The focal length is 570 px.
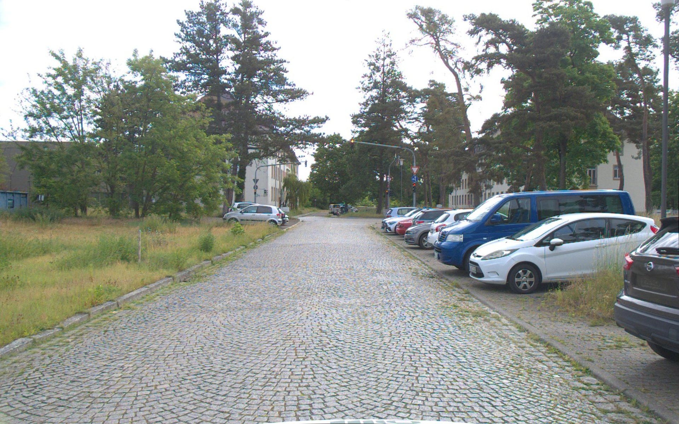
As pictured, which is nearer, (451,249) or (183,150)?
(451,249)

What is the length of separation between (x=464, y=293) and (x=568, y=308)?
2396 millimetres

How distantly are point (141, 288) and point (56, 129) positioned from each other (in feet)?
95.7

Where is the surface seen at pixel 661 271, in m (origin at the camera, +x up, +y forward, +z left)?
(-0.56, 5.34, -2.96)

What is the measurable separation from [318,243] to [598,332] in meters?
16.2

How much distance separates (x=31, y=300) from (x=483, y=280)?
8.05m

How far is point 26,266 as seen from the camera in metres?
12.6

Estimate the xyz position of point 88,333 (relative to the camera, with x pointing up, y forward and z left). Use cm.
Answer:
(-153, 733, 330)

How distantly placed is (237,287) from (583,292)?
6.27 m

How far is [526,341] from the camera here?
7.24 m

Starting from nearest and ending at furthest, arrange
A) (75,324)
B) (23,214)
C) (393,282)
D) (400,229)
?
(75,324)
(393,282)
(400,229)
(23,214)

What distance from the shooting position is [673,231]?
5.72 metres

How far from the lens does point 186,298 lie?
1007 cm

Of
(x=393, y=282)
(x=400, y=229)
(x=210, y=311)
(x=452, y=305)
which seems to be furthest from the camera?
(x=400, y=229)

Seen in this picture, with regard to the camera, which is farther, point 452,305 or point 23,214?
point 23,214

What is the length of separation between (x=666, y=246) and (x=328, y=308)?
4.82m

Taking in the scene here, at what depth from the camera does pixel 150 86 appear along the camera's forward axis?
32.9 m

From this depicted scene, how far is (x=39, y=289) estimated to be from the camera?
9.65 metres

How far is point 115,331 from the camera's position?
23.9ft

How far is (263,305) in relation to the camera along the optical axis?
8979 mm

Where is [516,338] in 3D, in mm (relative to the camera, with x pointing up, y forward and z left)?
(-1579, 7297, -2196)

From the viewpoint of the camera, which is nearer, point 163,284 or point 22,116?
point 163,284

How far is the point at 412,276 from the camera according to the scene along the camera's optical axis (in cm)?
1327
